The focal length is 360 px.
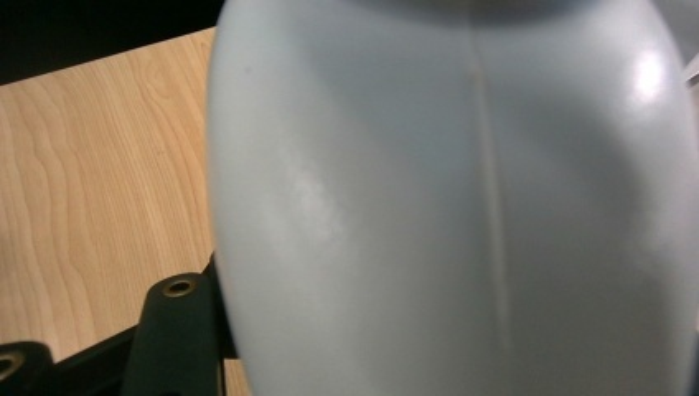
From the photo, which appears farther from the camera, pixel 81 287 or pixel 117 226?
pixel 117 226

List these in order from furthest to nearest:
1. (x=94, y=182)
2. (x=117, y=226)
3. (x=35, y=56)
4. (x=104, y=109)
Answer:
(x=35, y=56), (x=104, y=109), (x=94, y=182), (x=117, y=226)

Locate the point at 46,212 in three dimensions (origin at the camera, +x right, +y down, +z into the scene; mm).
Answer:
(-247, 12, 291)

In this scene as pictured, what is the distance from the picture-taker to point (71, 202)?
0.973ft

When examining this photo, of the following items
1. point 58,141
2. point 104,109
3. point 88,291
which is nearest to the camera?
point 88,291

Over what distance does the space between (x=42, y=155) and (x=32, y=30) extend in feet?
3.08

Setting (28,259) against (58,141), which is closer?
(28,259)

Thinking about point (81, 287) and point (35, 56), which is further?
point (35, 56)

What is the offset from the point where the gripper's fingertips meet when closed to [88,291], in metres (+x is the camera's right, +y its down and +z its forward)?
(-0.195, 0.060, 0.141)

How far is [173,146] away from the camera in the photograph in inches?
13.09

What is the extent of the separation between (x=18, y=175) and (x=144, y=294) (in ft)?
0.59

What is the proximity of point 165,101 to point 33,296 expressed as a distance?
20.7 cm

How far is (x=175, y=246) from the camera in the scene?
0.27 m

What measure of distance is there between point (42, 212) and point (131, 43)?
1044 mm

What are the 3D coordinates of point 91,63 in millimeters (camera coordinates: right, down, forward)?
(-292, -152, 403)

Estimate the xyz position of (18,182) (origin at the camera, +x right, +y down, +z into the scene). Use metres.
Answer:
(-0.286, -0.013, 0.308)

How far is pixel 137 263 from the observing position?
0.27 m

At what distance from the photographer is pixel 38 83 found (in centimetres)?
38.3

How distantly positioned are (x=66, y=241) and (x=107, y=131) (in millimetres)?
120

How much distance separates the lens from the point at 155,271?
10.33 inches

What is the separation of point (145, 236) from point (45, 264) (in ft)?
0.23

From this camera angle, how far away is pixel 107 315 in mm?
244

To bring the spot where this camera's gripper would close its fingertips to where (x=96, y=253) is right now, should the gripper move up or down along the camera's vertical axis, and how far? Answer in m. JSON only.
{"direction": "down", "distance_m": 0.036}

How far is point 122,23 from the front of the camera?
1.06 m

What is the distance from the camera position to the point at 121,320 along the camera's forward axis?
242 millimetres

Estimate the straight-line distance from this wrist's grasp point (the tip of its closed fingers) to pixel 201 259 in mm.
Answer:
200
